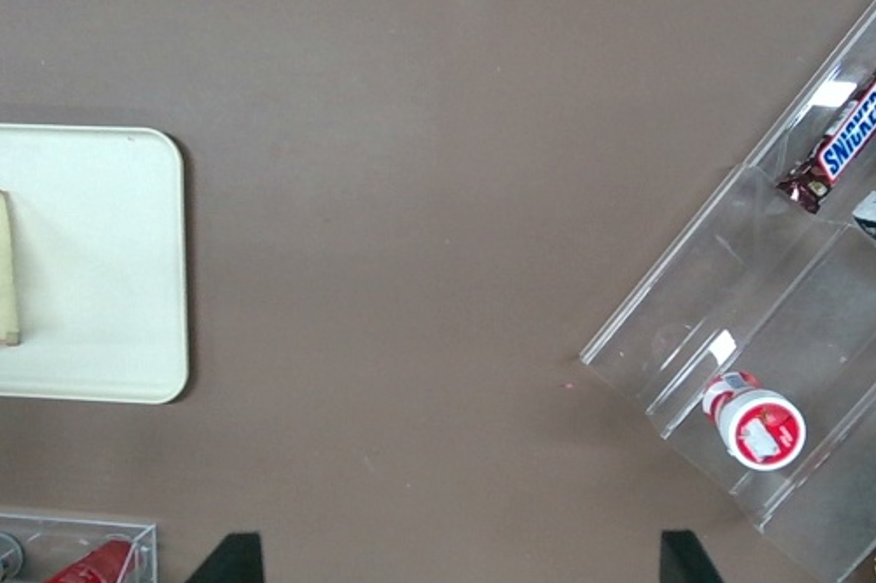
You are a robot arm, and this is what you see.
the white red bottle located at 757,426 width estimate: 5 cm
